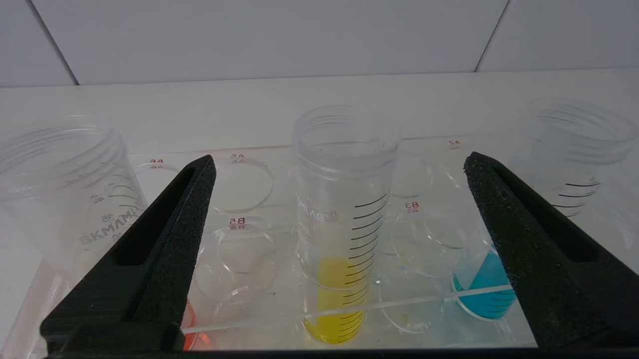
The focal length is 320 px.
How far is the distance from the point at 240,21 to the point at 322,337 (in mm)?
263

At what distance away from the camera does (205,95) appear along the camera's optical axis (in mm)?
310

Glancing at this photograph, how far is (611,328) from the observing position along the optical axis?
6.1cm

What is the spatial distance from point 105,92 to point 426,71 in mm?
326

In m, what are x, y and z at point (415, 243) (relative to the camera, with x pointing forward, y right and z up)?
(0.208, 0.064, -0.043)

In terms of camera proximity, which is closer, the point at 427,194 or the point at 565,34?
the point at 427,194

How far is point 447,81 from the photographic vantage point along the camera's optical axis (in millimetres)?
332

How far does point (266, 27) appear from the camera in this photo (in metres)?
0.29

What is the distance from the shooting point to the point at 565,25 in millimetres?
313

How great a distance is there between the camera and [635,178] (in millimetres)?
256

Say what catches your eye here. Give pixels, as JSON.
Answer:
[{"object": "clear tube rack", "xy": [239, 184]}]

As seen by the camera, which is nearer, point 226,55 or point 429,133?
point 429,133

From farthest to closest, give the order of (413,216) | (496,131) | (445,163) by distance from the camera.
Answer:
(496,131)
(445,163)
(413,216)

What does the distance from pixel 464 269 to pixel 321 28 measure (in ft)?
0.78

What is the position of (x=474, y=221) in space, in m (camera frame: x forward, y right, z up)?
(0.219, 0.108, -0.030)

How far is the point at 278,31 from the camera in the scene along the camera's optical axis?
0.976ft

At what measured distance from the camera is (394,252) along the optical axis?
0.665ft

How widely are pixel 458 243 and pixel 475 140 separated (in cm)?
10.9
